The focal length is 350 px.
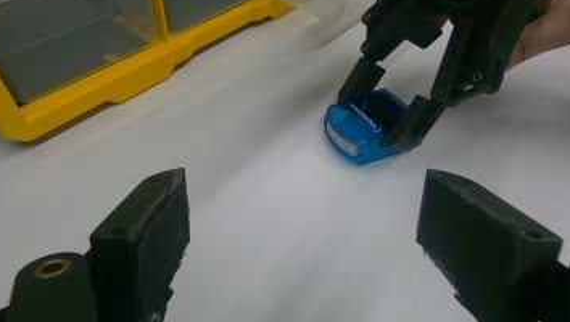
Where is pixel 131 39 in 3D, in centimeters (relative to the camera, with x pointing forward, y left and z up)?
(26.4, 11.8, 9.3)

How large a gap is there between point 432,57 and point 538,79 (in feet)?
0.328

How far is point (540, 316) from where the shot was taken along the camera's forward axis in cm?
7.1

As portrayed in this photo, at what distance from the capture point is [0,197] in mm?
208

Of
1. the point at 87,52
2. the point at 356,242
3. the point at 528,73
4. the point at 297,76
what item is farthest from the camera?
the point at 528,73

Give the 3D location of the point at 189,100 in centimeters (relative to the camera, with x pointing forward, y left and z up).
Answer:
(28.1, 7.8, 4.9)

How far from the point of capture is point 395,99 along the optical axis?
265mm

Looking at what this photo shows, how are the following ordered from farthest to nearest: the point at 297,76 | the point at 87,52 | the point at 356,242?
the point at 297,76 > the point at 87,52 > the point at 356,242

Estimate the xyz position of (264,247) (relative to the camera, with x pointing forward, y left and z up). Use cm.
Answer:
(20.2, 1.2, -5.0)

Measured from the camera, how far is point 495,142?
0.278 m

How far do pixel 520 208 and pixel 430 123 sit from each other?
87 millimetres

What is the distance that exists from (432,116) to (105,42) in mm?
230

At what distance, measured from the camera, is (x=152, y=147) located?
0.245 metres

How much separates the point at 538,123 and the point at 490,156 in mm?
72

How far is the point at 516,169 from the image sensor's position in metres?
0.260

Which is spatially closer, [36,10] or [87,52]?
[36,10]

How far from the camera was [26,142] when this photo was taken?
238 mm

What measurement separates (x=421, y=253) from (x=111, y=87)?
24.2 cm

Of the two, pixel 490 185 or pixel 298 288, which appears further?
pixel 490 185

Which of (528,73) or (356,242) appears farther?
(528,73)

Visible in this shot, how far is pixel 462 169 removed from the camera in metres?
0.255

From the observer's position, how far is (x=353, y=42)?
35.8 cm

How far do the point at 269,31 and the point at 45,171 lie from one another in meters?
0.242
